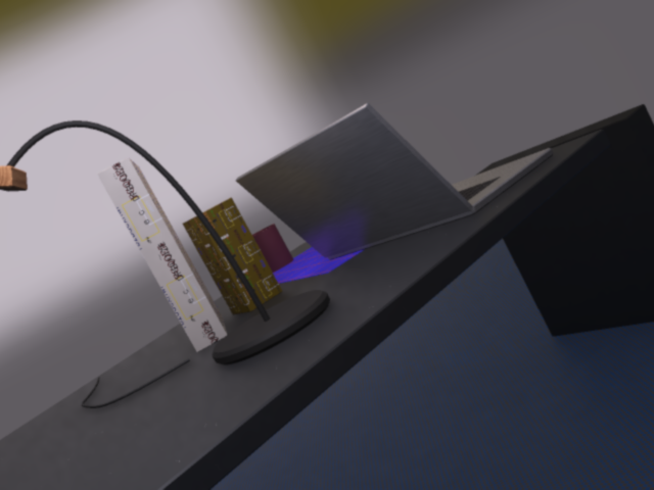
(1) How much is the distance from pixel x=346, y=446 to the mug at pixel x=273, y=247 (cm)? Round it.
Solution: 139
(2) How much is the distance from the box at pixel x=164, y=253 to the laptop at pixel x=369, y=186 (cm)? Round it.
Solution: 32
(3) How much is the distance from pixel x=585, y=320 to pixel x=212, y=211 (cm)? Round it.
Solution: 179
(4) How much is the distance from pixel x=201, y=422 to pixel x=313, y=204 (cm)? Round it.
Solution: 52
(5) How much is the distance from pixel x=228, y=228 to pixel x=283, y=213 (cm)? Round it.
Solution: 10
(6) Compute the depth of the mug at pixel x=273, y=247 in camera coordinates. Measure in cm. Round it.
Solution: 151
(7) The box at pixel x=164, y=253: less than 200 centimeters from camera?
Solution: Yes.
